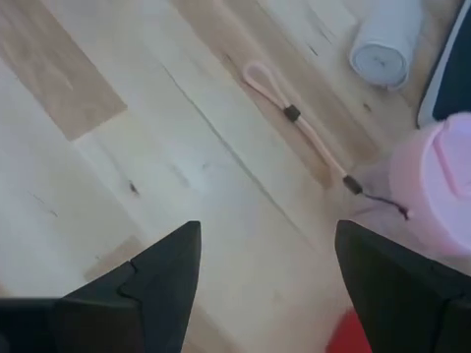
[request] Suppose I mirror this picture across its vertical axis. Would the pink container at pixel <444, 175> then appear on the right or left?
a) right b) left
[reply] b
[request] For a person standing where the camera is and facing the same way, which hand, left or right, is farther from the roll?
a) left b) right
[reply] a
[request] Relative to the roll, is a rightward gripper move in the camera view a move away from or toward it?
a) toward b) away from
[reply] a
